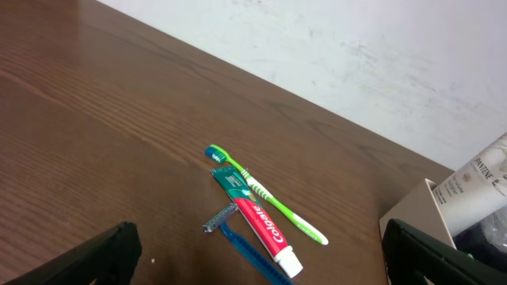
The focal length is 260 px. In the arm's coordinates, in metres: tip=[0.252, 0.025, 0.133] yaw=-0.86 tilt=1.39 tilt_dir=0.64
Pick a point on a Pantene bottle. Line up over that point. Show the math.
Pantene bottle: at (470, 193)
Spot straight below the gripper: below the image
Error right in the image ≈ 0.240 m
Error up in the image ≈ 0.116 m
Image right, in the arm's axes = (cos(yaw), sin(yaw)) = (cos(-0.86), sin(-0.86)) = (0.652, -0.758)
Image up, in the arm's axes = (-sin(yaw), cos(yaw)) = (0.758, 0.652)
Move = error right × image right + error up × image up = 0.240 × (0.652, -0.758) + 0.116 × (0.758, 0.652) = (0.244, -0.106) m
New position = tip + move = (0.252, 0.025) + (0.244, -0.106) = (0.496, -0.081) m
Length of the move = √(0.244² + (-0.106)²) = 0.266 m
Already lined up (within 0.02 m)? 0.266 ≥ 0.02, so no
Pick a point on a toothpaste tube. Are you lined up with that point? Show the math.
Toothpaste tube: at (226, 174)
Spot straight below the gripper: below the image
Error right in the image ≈ 0.018 m
Error up in the image ≈ 0.168 m
Image right, in the arm's axes = (cos(yaw), sin(yaw)) = (cos(-0.86), sin(-0.86)) = (0.652, -0.758)
Image up, in the arm's axes = (-sin(yaw), cos(yaw)) = (0.758, 0.652)
Move = error right × image right + error up × image up = 0.018 × (0.652, -0.758) + 0.168 × (0.758, 0.652) = (0.139, 0.096) m
New position = tip + move = (0.252, 0.025) + (0.139, 0.096) = (0.391, 0.121) m
Length of the move = √(0.139² + 0.096²) = 0.169 m
Lined up (within 0.02 m)? 0.169 ≥ 0.02, so no
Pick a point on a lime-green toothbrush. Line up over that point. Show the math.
Lime-green toothbrush: at (215, 151)
Spot straight below the gripper: below the image
Error right in the image ≈ 0.001 m
Error up in the image ≈ 0.206 m
Image right, in the arm's axes = (cos(yaw), sin(yaw)) = (cos(-0.86), sin(-0.86)) = (0.652, -0.758)
Image up, in the arm's axes = (-sin(yaw), cos(yaw)) = (0.758, 0.652)
Move = error right × image right + error up × image up = 0.001 × (0.652, -0.758) + 0.206 × (0.758, 0.652) = (0.157, 0.134) m
New position = tip + move = (0.252, 0.025) + (0.157, 0.134) = (0.409, 0.159) m
Length of the move = √(0.157² + 0.134²) = 0.206 m
Already lined up (within 0.02 m)? 0.206 ≥ 0.02, so no
